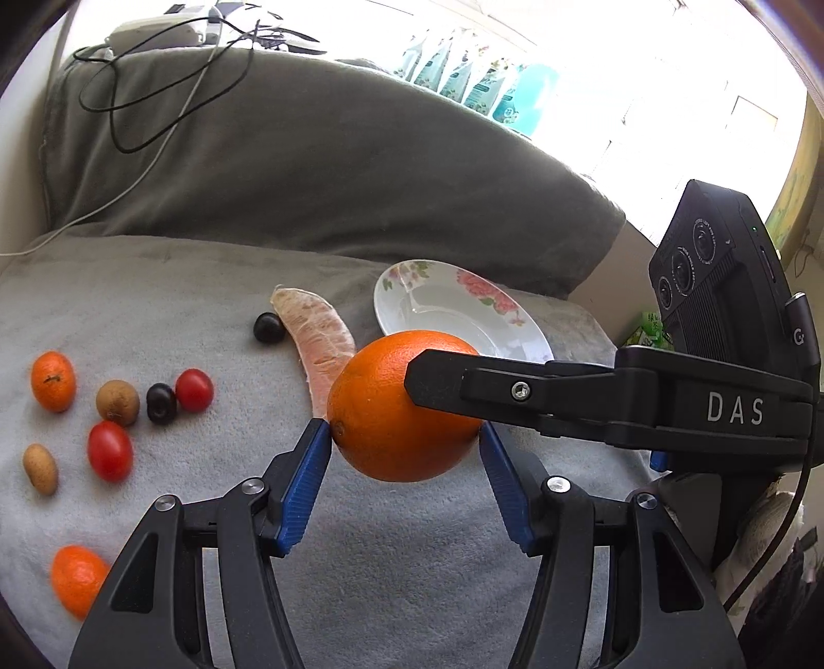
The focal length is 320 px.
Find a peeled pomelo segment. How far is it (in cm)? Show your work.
Position in the image: (319, 339)
Edge pixels: (299, 354), (351, 334)
Size in pixels = √((351 − 299)² + (354 − 334)²) = 56 px
True size ≈ 3.8 cm
Distance from the camera = focal length × true size ÷ size in pixels = 320 × 3.8 ÷ 56 = 21.7 cm
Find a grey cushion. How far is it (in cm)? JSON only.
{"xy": [412, 566], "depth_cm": 13.9}
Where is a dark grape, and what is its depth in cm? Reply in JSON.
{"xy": [162, 403], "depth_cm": 13.6}
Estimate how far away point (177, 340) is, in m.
0.179
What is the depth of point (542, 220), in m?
0.383
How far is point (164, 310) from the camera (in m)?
0.188
